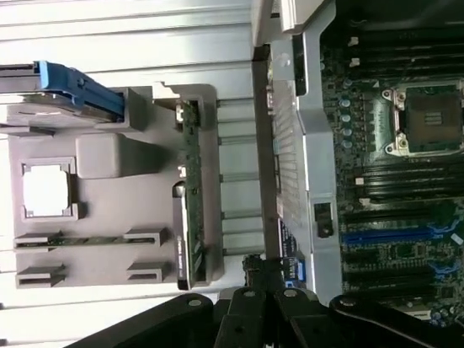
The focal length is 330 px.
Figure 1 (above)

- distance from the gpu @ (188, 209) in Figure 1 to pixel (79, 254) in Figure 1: 15.6cm
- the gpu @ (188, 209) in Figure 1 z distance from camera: 27.4cm
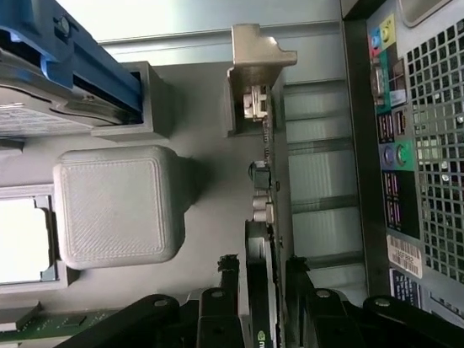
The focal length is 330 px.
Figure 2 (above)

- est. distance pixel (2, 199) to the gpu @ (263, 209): 16.3cm
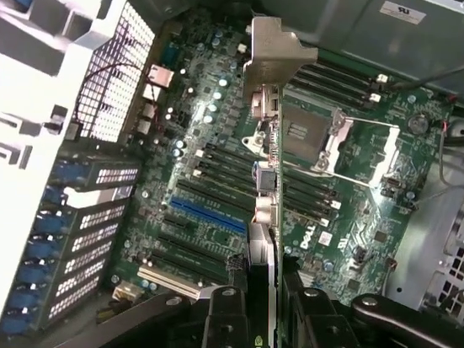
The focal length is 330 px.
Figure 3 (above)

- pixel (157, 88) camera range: 32.9cm
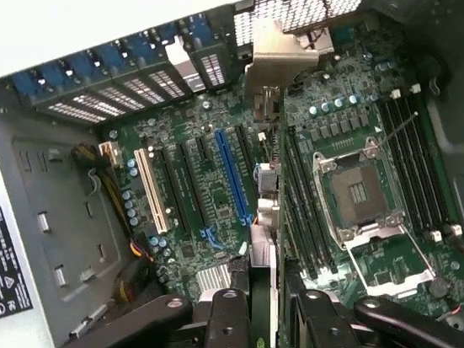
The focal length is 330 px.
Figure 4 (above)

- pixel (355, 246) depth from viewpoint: 31.5cm
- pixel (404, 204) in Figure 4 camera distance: 32.4cm
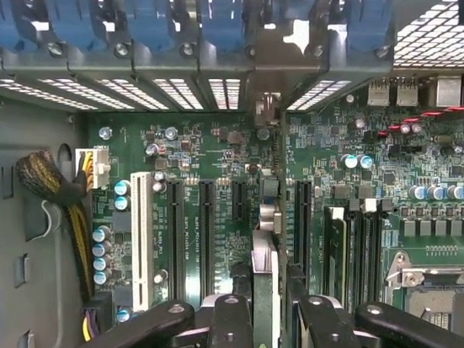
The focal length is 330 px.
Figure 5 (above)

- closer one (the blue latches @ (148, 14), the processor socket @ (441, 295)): the blue latches
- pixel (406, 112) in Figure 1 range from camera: 32.5cm
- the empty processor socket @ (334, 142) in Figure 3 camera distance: 33.4cm
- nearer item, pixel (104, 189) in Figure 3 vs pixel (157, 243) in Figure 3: pixel (104, 189) in Figure 3
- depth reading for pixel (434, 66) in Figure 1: 32.3cm
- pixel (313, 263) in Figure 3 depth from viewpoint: 34.6cm
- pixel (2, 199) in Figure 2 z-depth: 20.4cm
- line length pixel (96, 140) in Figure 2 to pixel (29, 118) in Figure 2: 7.6cm
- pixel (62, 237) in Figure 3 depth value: 26.0cm
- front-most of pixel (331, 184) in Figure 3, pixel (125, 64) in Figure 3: pixel (125, 64) in Figure 3
